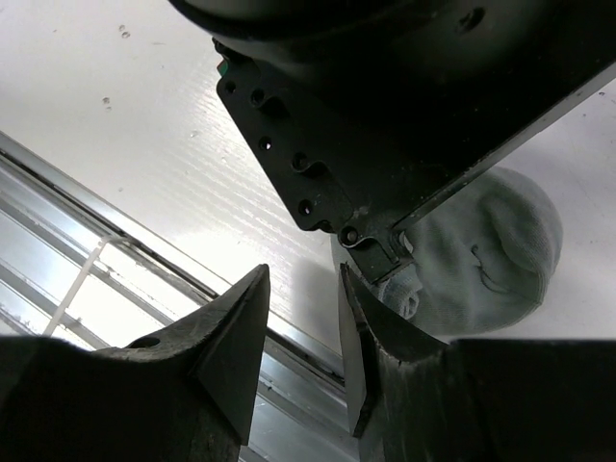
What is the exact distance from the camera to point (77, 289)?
0.192 metres

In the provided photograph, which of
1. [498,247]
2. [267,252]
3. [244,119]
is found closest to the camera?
[244,119]

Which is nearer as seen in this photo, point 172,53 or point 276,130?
point 276,130

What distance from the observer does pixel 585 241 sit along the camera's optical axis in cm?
17.1

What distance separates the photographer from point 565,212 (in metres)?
0.173

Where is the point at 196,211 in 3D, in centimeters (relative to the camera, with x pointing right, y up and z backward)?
(-6.1, 0.9, -19.2)

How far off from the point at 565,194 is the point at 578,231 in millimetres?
18

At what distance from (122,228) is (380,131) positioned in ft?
0.551

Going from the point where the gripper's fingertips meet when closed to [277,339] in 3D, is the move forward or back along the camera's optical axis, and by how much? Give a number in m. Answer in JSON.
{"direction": "forward", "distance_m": 0.032}

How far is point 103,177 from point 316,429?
167 millimetres

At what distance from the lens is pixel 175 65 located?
0.203 metres

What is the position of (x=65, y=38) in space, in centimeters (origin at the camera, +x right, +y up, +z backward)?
(-14.2, 10.8, -21.2)

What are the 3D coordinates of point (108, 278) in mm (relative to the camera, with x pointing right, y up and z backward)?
(-106, -25, -192)

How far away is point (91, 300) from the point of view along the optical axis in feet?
0.626

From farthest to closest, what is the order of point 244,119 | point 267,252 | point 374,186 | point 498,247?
point 267,252, point 498,247, point 244,119, point 374,186

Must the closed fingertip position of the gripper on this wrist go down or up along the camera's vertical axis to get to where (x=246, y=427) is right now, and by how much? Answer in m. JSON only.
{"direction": "down", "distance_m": 0.040}

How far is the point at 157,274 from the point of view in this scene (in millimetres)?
189

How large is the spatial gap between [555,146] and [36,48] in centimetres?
28.3

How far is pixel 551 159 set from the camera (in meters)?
0.177

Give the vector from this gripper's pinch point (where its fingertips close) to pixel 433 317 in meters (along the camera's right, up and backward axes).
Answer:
(0.057, -0.020, -0.015)

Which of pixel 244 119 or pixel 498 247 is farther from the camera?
pixel 498 247

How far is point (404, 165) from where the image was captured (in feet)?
0.233

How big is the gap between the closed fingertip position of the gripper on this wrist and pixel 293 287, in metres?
0.036

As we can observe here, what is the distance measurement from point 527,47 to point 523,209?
11.2cm

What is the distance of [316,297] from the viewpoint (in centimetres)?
18.1

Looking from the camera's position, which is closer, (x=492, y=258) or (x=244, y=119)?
(x=244, y=119)

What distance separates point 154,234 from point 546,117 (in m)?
0.179
